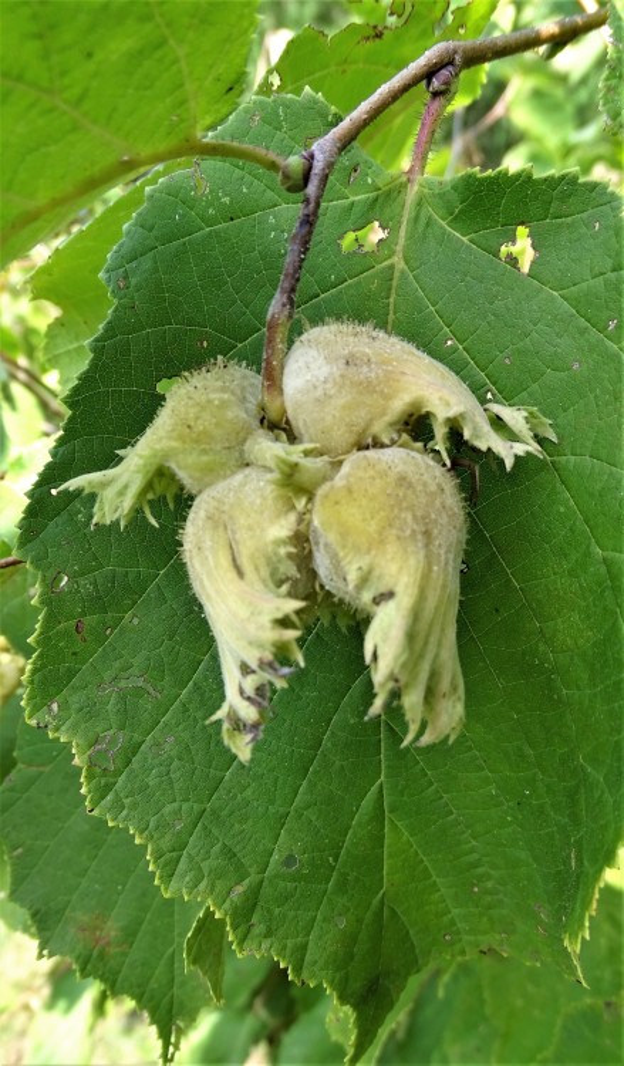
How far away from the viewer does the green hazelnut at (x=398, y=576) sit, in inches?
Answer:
Roughly 6.5 inches from the viewpoint.
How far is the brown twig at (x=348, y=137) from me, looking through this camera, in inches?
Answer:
That's 7.4 inches.
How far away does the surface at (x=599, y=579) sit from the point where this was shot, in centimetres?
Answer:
19.9 centimetres.
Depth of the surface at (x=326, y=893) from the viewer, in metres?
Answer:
Estimated at 0.211 metres.
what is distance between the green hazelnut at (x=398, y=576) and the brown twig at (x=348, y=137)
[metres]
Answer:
About 0.061 metres.
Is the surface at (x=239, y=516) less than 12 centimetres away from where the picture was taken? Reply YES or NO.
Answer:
NO
